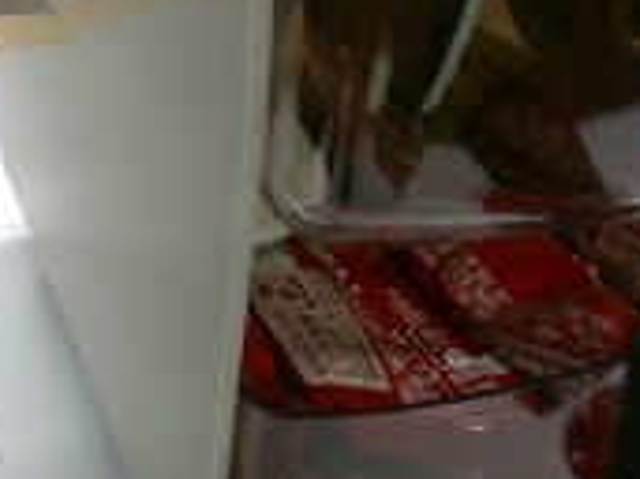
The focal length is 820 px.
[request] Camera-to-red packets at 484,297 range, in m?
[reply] 0.141
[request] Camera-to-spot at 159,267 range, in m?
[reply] 0.086
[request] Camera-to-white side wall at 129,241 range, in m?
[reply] 0.095
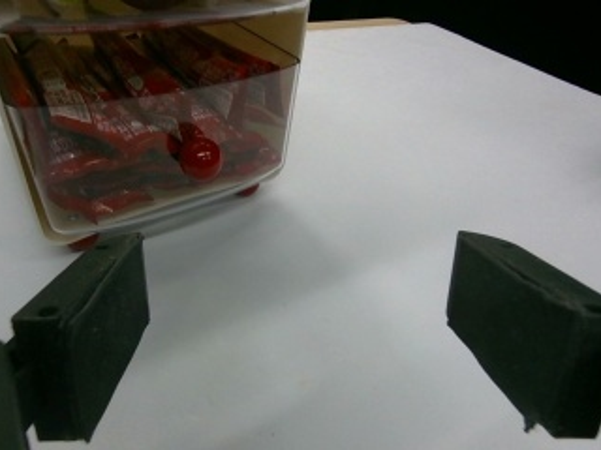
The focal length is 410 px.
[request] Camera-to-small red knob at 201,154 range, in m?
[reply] 0.158
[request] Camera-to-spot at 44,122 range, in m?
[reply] 0.134
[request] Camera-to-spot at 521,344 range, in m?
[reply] 0.079
